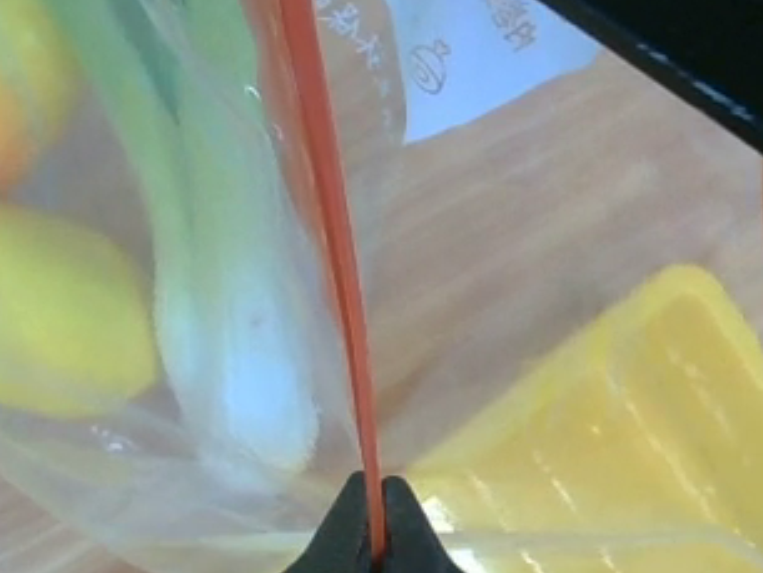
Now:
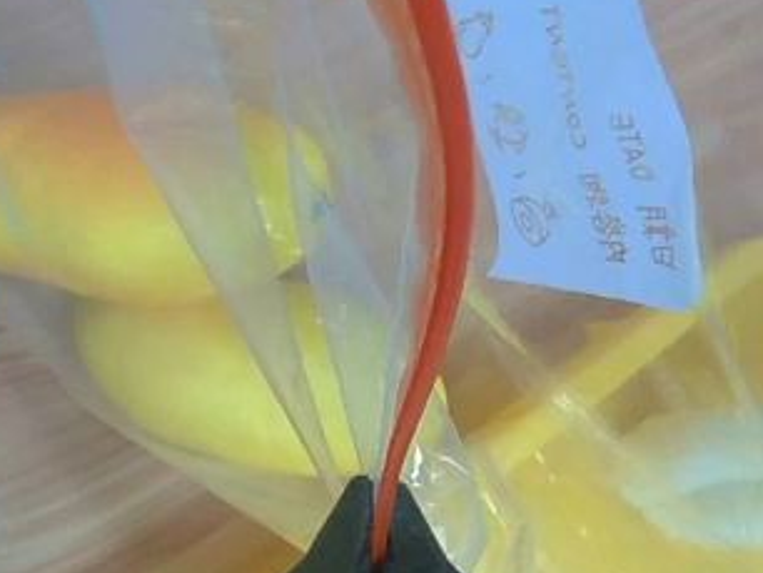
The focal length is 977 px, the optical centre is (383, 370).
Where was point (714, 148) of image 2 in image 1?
[647, 186]
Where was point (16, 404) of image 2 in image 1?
out of view
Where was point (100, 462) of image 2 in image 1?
[46, 513]
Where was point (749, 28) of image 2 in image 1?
hidden
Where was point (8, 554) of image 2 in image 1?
out of view
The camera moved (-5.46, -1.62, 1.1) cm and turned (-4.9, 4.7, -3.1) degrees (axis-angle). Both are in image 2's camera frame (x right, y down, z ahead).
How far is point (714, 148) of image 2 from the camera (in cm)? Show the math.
Same point in image 1: (647, 186)
Lens distortion: small
Corrected for the turn = (647, 186) rotated by (4.9, -4.7, 3.1) degrees = (579, 115)
Parallax in x = 579 − 714 = -135 px
Pixels from centre = 579 − 383 = 196 px
Depth = (focal length × move right − pixels from centre × move ahead) ÷ parallax = (977 × (-5.46) − 196 × 1.1) ÷ (-135) = (-5334.42 − 215.6) ÷ (-135) = -5550.02 ÷ (-135) = 41.1 cm
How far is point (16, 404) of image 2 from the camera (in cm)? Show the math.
Same point in image 1: out of view, so can't triangulate
Depth ≈ 31.5 cm
